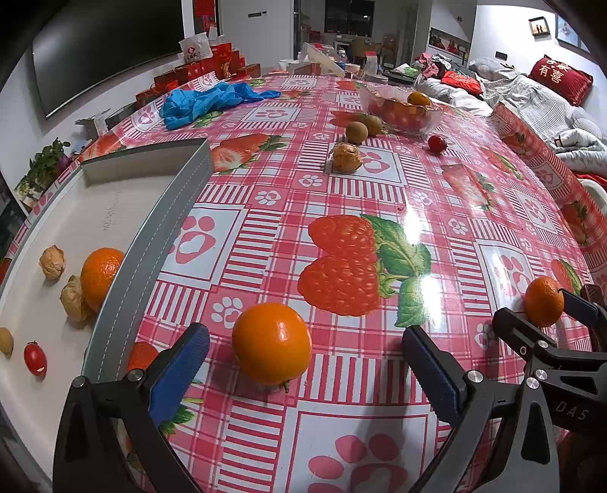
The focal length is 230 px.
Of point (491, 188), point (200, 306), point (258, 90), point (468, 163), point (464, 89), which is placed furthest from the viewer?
point (464, 89)

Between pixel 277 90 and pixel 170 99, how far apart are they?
0.220m

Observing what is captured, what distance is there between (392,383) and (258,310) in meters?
0.075

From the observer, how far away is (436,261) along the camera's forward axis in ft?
0.471

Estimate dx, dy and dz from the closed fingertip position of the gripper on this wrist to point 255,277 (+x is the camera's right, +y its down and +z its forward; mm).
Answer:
(-29, -24, 5)

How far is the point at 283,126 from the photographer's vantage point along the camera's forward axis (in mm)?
262

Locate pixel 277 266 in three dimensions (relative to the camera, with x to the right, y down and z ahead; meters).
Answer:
(-0.017, 0.005, 0.140)

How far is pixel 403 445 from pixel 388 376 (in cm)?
3.9

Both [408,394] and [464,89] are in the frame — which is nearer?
[408,394]

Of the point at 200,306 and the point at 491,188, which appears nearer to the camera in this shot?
the point at 200,306

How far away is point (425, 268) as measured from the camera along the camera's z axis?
0.140 metres

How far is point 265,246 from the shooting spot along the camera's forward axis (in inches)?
5.86

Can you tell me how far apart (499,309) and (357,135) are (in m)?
0.216

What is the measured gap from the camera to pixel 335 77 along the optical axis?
0.449 meters

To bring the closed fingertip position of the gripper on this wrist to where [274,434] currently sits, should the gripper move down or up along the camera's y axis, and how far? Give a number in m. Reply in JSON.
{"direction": "down", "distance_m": 0.046}

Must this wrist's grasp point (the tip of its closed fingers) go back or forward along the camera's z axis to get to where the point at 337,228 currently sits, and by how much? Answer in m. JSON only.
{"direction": "forward", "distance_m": 0.028}

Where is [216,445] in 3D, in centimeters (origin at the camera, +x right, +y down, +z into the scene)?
(-4.2, 8.9, 7.9)

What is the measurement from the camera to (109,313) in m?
0.085

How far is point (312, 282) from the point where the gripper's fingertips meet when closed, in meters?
0.022

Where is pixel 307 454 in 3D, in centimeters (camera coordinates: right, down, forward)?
(0.1, 8.9, 8.0)

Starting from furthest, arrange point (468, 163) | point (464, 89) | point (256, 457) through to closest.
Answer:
point (464, 89)
point (468, 163)
point (256, 457)

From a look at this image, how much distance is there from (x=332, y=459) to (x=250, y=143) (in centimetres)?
28.2

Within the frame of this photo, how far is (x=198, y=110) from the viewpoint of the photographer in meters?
0.288

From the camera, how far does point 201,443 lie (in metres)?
0.079

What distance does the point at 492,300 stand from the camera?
125 mm

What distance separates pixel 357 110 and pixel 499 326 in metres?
0.356

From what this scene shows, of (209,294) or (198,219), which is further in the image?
(198,219)
